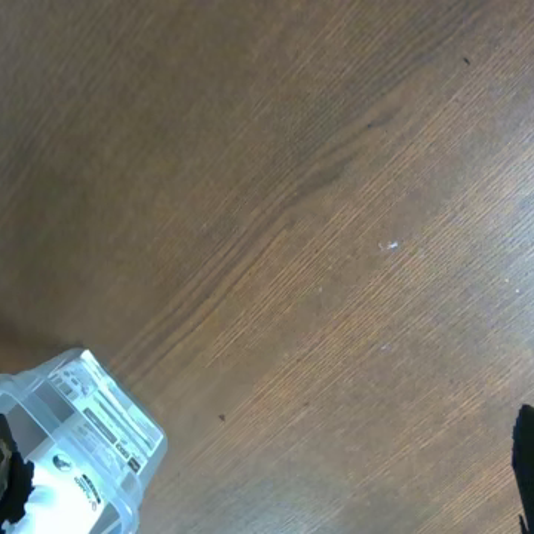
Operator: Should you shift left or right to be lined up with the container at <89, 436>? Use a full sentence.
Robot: To center on the container at <89, 436>, the arm must translate left.
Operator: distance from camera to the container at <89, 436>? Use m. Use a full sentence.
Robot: In camera coordinates, the container at <89, 436> has a depth of 0.316 metres.
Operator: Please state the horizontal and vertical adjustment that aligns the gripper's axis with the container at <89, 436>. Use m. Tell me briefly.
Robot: You'd move 0.103 metres to the left and 0.163 metres down.
